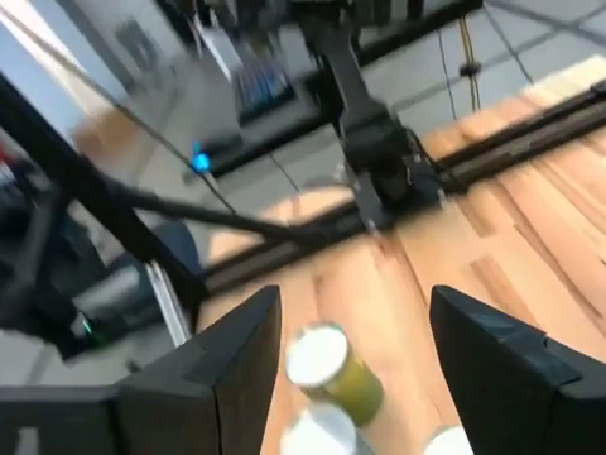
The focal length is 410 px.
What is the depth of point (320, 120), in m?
0.896
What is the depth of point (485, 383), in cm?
8.0
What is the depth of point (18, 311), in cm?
62.5
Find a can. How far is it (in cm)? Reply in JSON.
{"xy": [327, 370], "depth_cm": 36.0}
